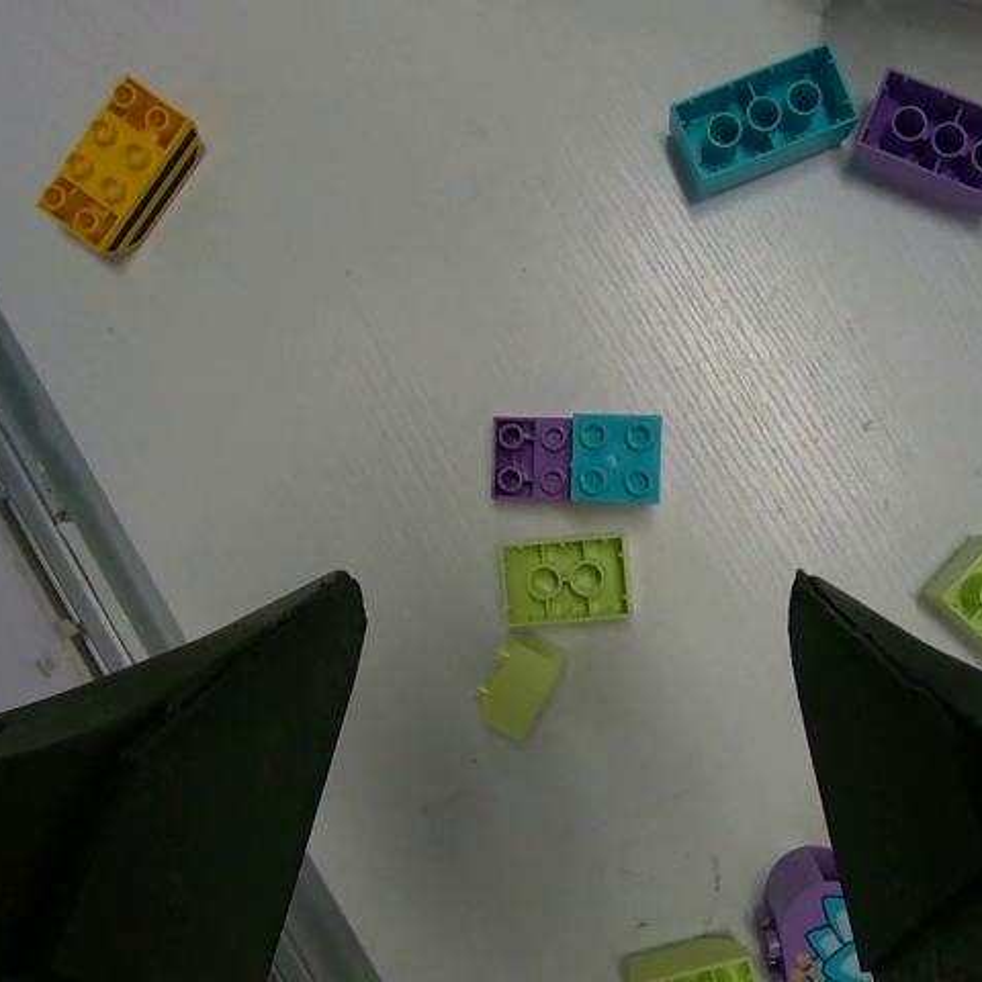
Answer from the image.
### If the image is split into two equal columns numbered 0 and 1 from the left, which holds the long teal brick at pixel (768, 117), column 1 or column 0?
Column 1.

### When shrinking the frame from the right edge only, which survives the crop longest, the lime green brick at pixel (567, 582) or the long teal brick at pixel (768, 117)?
The lime green brick.

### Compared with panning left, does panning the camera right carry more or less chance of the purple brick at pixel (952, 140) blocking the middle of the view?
More.

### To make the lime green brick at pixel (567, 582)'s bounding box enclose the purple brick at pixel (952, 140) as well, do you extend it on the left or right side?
Right.

